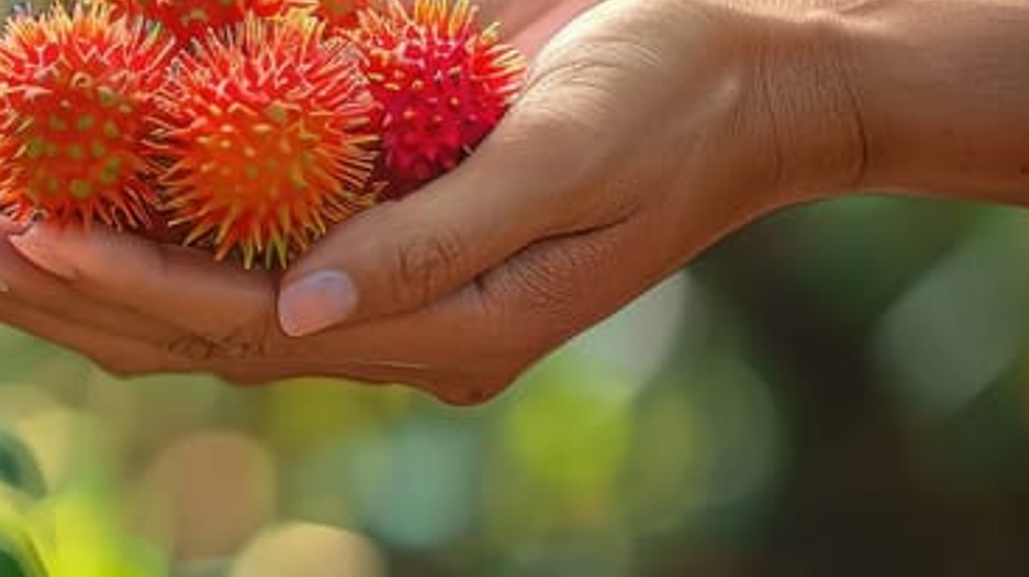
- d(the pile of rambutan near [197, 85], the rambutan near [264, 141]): 2.0 cm
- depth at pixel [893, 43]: 86.6 cm
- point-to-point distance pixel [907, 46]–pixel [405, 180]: 12.1 cm
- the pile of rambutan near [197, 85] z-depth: 79.8 cm
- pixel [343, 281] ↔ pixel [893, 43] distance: 15.5 cm
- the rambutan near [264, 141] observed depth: 78.6 cm
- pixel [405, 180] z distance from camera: 82.1 cm
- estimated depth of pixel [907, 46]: 86.4 cm
